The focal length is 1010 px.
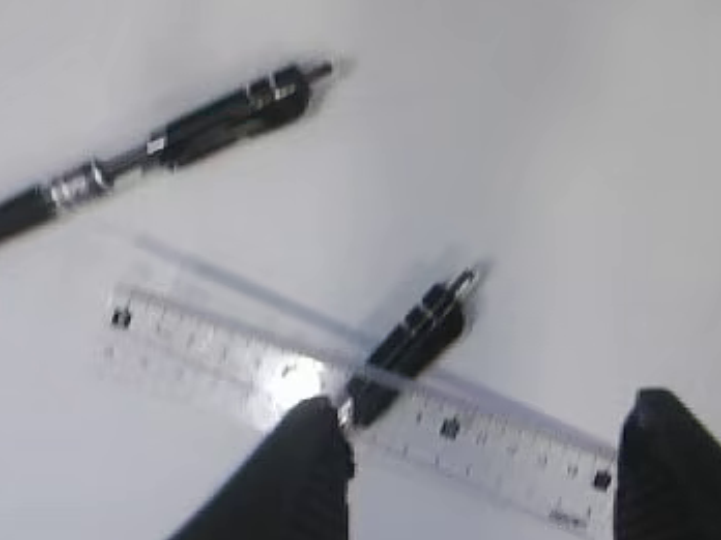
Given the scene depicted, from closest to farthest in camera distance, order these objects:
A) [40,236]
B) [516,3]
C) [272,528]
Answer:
1. [272,528]
2. [516,3]
3. [40,236]

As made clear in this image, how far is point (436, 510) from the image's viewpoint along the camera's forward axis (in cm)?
31.7

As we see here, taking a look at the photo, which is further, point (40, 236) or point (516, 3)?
point (40, 236)

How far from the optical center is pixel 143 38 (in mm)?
311

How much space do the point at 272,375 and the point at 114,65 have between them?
0.342ft

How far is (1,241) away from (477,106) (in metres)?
0.148

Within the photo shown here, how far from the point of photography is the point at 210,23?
30.8 centimetres

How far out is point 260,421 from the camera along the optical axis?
0.319 metres

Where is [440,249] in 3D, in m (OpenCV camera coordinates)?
(0.024, -0.006, 0.306)

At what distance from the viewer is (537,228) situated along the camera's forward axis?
0.989ft

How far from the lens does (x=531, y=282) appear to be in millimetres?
304

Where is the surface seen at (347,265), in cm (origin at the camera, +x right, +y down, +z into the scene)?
(-0.4, -0.1, 31.1)

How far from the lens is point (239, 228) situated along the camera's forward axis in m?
0.314

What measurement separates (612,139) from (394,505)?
13.0 centimetres

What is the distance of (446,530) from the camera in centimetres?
31.7

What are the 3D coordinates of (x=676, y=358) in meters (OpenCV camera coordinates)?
(0.095, 0.027, 0.300)

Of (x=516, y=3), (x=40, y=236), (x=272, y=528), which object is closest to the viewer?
(x=272, y=528)

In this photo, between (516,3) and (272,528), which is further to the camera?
(516,3)

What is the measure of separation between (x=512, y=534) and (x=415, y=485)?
0.034m

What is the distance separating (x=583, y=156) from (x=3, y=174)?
17.5 cm

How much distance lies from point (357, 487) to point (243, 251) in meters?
0.080

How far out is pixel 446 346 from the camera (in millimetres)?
306
